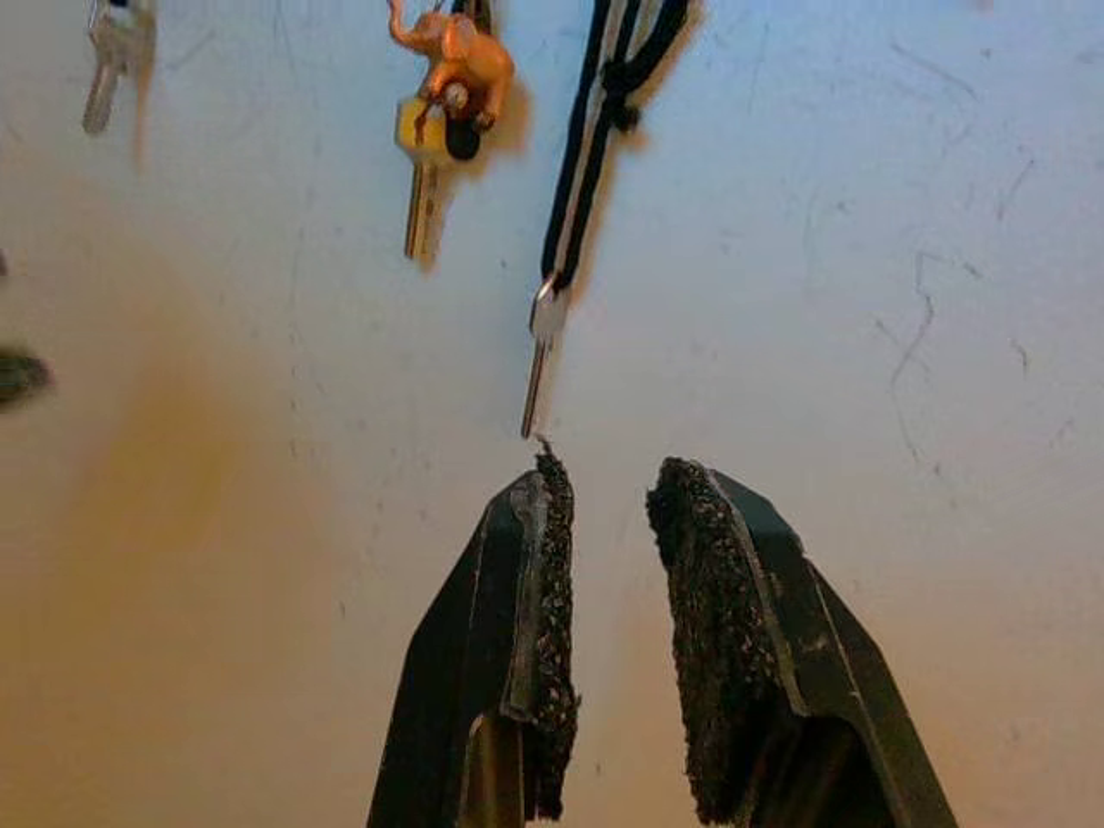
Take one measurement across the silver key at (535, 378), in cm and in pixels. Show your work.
Real span ≈ 4.4 cm
Endpoints: (524, 437), (553, 290)
Apparent span = √((553 - 524)² + (437 - 290)²) = 150 px
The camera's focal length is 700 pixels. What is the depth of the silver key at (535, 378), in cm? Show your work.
Depth = focal length · real span / apparent span = 700 · 4.4 / 150 = 20.5 cm
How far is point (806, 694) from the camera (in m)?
0.068
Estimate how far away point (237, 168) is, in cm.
22.0
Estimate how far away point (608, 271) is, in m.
0.185
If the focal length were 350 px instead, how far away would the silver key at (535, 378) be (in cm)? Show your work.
Depth = focal length · real span / apparent span = 350 · 4.4 / 150 = 10.3 cm
